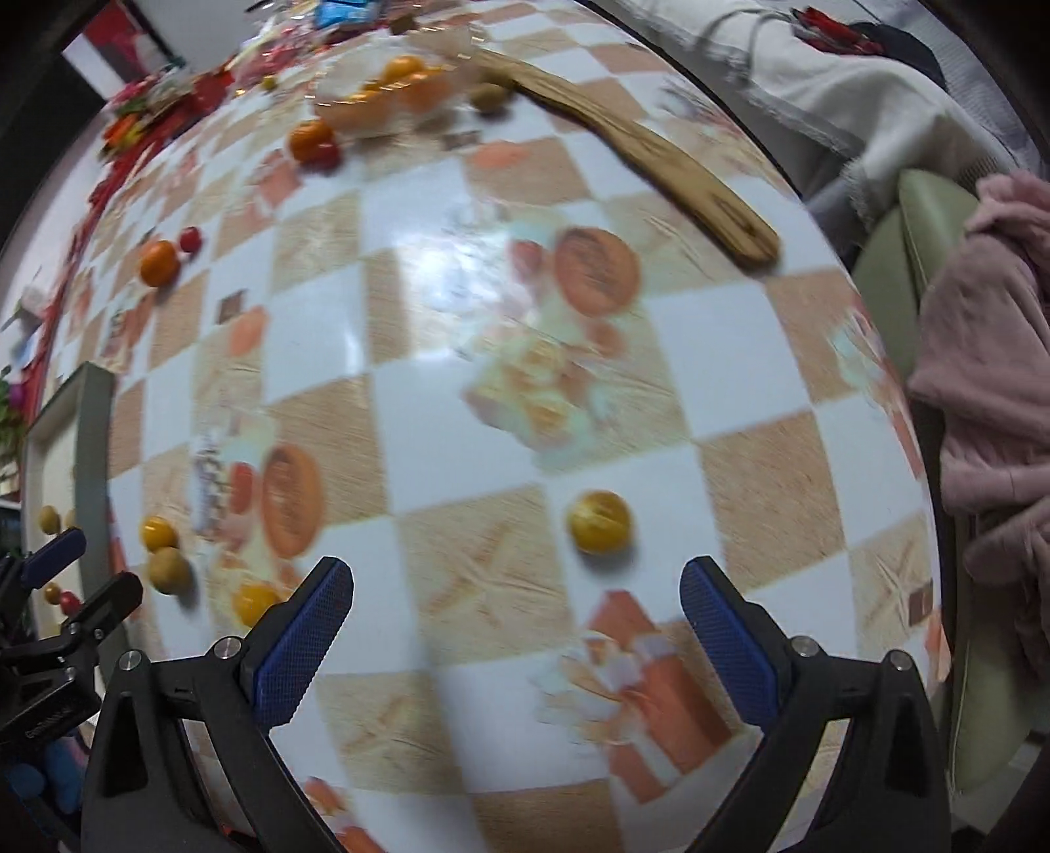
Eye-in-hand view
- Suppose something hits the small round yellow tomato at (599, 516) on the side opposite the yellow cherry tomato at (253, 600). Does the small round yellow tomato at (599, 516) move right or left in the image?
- left
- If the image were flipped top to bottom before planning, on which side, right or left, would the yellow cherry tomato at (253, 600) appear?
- left
